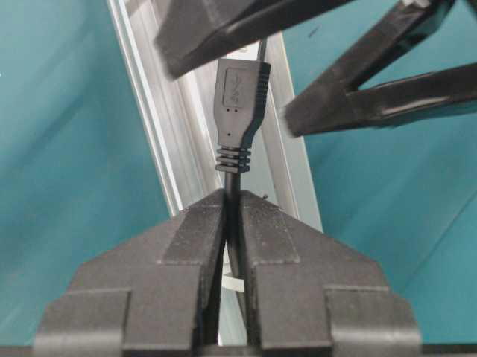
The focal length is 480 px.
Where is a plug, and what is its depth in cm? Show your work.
Location: (241, 92)
Edge pixels: (232, 172), (245, 59)
Span in the image = sqrt((245 - 232)^2 + (172 - 59)^2) = 114 px
Physical span: about 3.5 cm
Depth = focal length * physical span / span in the image = 480 * 3.5 / 114 = 14.7 cm
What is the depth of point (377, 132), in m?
0.25
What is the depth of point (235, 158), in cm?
15.3
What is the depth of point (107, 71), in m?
0.20
